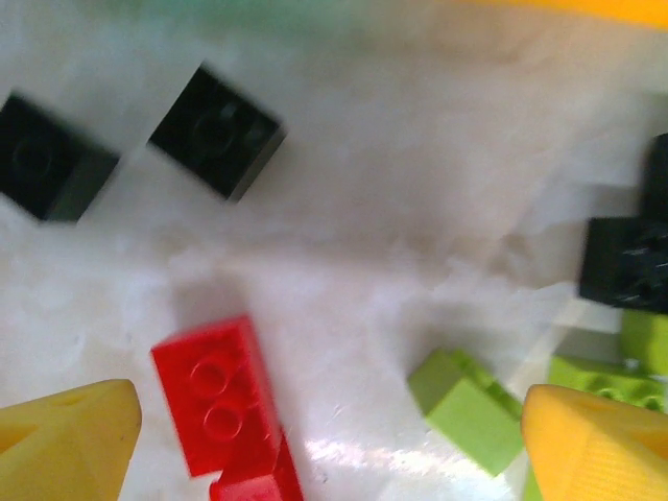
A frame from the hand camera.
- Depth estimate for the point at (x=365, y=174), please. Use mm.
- 156 mm
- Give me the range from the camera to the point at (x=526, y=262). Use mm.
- 158 mm
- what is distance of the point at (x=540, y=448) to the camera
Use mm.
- 88 mm
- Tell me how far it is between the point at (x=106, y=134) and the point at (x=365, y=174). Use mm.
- 100 mm
